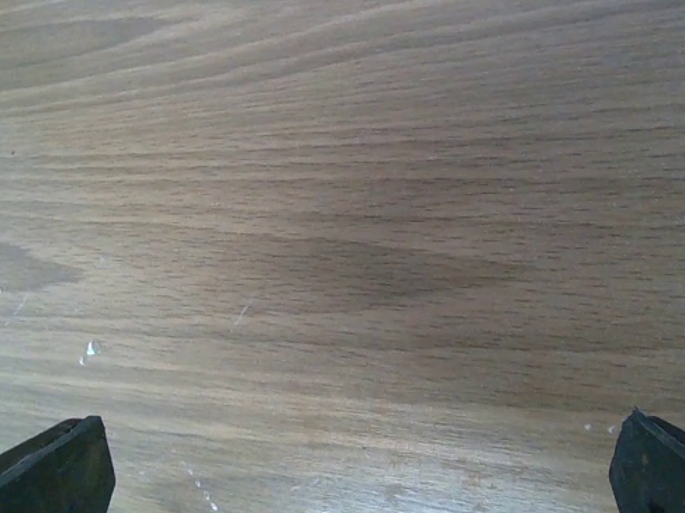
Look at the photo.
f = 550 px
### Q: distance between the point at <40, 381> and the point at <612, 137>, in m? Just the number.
0.18

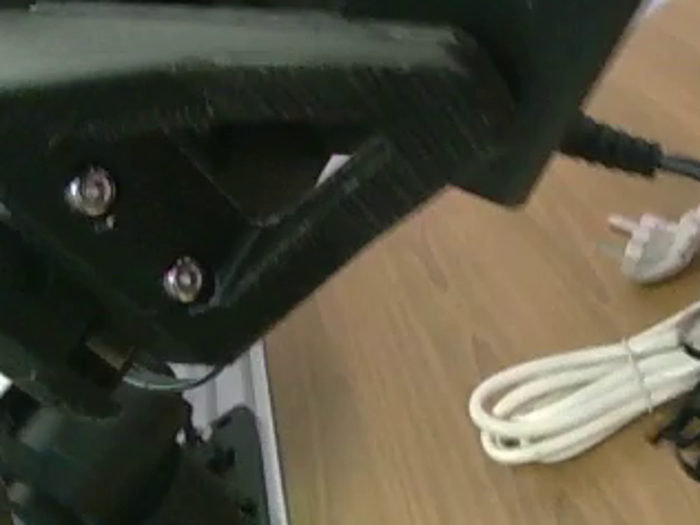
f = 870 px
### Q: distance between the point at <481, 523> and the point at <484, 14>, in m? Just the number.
0.33

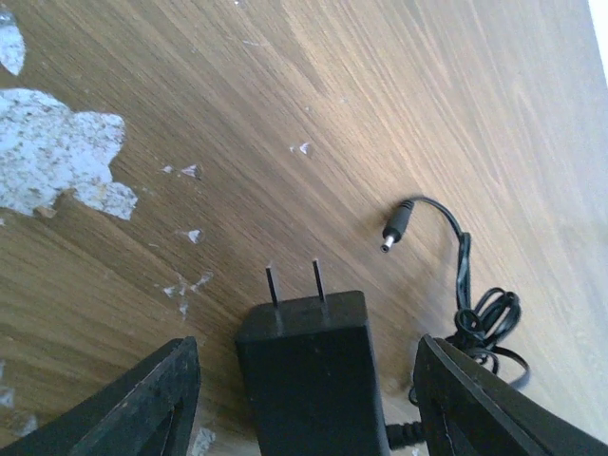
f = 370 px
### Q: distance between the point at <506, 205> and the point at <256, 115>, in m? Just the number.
0.20

